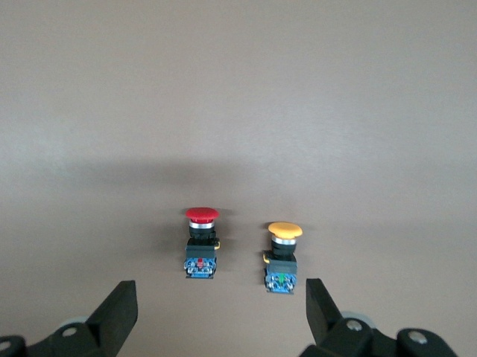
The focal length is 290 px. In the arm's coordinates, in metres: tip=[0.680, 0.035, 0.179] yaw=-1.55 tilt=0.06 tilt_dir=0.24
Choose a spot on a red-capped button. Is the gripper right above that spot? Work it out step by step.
Red-capped button: at (199, 215)
Going straight down, the gripper lands at: (231, 220)
Offset right in the picture ≈ -0.034 m
Offset up in the picture ≈ 0.013 m
Picture right, in the arm's axes = (cos(yaw), sin(yaw)) = (cos(-1.55), sin(-1.55)) = (0.021, -1.000)
Picture up, in the arm's axes = (-sin(yaw), cos(yaw)) = (1.000, 0.021)
Move = offset right · picture right + offset up · picture up = -0.034 · (0.021, -1.000) + 0.013 · (1.000, 0.021) = (0.012, 0.034) m
Goal = tip + move = (0.680, 0.035) + (0.012, 0.034) = (0.692, 0.069) m
Distance to move = √(0.012² + 0.034²) = 0.036 m
Lined up (within 0.02 m)? 0.036 ≥ 0.02, so no
